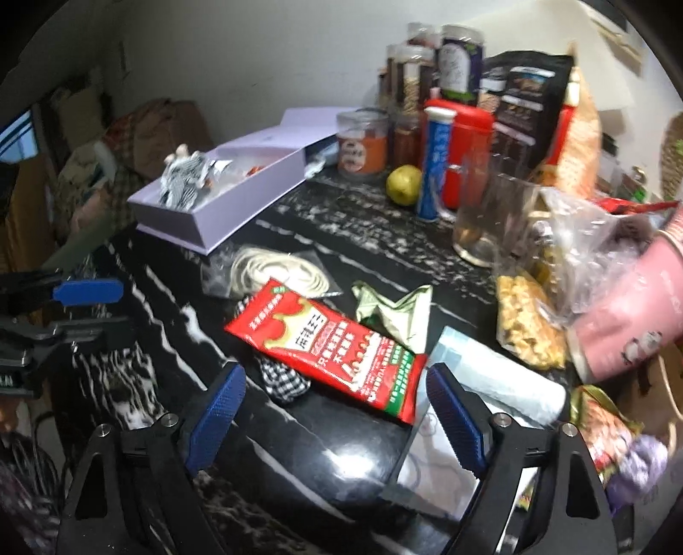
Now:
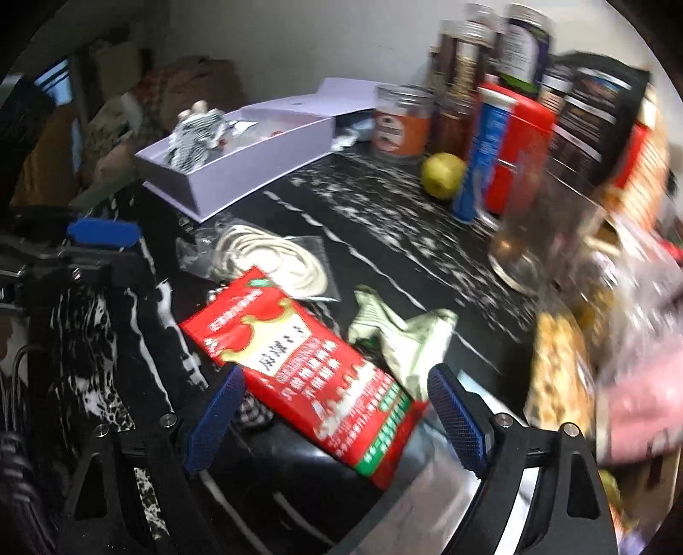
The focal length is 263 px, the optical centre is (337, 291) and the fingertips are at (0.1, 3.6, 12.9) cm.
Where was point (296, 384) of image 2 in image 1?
[326, 354]
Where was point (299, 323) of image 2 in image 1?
[317, 313]
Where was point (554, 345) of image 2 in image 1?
[514, 295]
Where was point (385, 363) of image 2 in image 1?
[387, 331]
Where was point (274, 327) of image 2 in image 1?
[299, 318]
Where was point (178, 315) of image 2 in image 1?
[207, 330]
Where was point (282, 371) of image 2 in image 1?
[314, 347]
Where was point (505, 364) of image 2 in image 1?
[480, 320]
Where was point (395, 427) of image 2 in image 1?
[407, 375]
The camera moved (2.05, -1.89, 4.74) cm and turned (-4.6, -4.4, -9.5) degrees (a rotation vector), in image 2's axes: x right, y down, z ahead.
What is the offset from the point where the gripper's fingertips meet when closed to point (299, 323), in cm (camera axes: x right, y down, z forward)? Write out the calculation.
In image 1: (317, 313)
Lens distortion: small
Without the rotation = (317, 313) rotated by (4.6, 4.4, 9.5) degrees = (336, 290)
Parallax in x = 336 - 299 = 37 px
Pixels from centre = 336 - 337 = -1 px
Depth = (focal length * move right - pixels from centre * move ahead) / parallax = (263 * 2.05 - (-1) * 4.74) / 37 = (539.15 - (-4.74)) / 37 = 543.89 / 37 = 14.7 cm
Right of the camera = (x - centre x) * depth / focal length = (299 - 337) * 14.7 / 263 = -2.1 cm
Down from the camera = (y - centre y) * depth / focal length = (323 - 291) * 14.7 / 263 = 1.8 cm
Offset = (right, down, depth) - fingertips = (-2.1, 1.8, 14.7) - (0.1, 3.6, 12.9) = (-2.2, -1.8, 1.8) cm
If I closed now, would that point be between the fingertips? no
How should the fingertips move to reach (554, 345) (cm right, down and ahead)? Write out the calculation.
In image 1: (514, 295)
Lens distortion: too large to triangulate
Depth by eye: about 11.5 cm
Right of the camera: about 13.0 cm
Down from the camera: about 3.2 cm
Offset = (right, down, depth) - fingertips = (13.0, 3.2, 11.5) - (0.1, 3.6, 12.9) = (12.9, -0.4, -1.4) cm
If I closed now, would that point be between the fingertips? no
